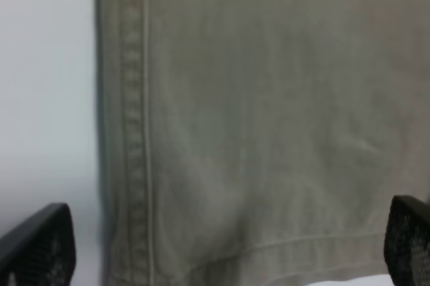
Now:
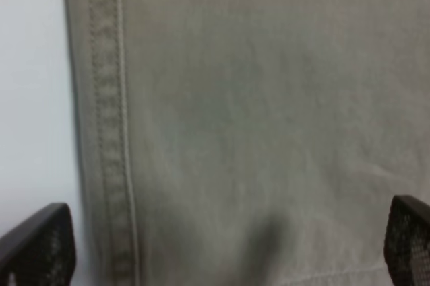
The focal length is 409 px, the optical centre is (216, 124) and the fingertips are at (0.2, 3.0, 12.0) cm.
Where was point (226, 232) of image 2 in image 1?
[228, 193]
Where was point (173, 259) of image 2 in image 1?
[181, 213]
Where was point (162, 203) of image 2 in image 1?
[173, 163]
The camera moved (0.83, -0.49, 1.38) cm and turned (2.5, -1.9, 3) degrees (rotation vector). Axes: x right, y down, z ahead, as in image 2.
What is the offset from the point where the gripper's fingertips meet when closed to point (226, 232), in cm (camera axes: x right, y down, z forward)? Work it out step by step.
In image 1: (228, 193)
Lens distortion: small
Without the rotation = (228, 193) rotated by (-2.5, 1.9, -3) degrees = (246, 211)
Disparity in y = 211 - 232 = -21 px
Pixels from centre = 211 - 124 = 87 px
Depth = (focal length · move down - pixels from centre · move ahead) / disparity = (409 · (-0.49) - 87 · 1.38) / (-21) = (-200.41 - 120.06) / (-21) = -320.47 / (-21) = 15.3 cm
Right of the camera = (x - centre x) · depth / focal length = (226 - 216) · 15.3 / 409 = 0.4 cm
Down from the camera = (y - centre y) · depth / focal length = (232 - 124) · 15.3 / 409 = 4.0 cm
From the fingertips = (right, down, depth) - fingertips = (0.4, 4.0, 15.3) - (0.2, 3.0, 12.0) = (0.2, 1.0, 3.3) cm
If I closed now, would that point be between the fingertips? no
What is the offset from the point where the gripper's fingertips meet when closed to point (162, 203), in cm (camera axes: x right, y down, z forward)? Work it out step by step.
In image 1: (173, 163)
Lens distortion: small
Without the rotation = (173, 163) rotated by (-2.5, 1.9, -3) degrees = (189, 183)
Disparity in x = 189 - 162 = 27 px
Pixels from centre = 189 - 216 = -27 px
Depth = (focal length · move right - pixels from centre · move ahead) / disparity = (409 · 0.83 - (-27) · 1.38) / 27 = (339.47 - (-37.26)) / 27 = 376.73 / 27 = 14.0 cm
Right of the camera = (x - centre x) · depth / focal length = (162 - 216) · 14.0 / 409 = -1.8 cm
Down from the camera = (y - centre y) · depth / focal length = (203 - 124) · 14.0 / 409 = 2.7 cm
From the fingertips = (right, down, depth) - fingertips = (-1.8, 2.7, 14.0) - (0.2, 3.0, 12.0) = (-2.0, -0.3, 2.0) cm
If I closed now, would that point be between the fingertips? no
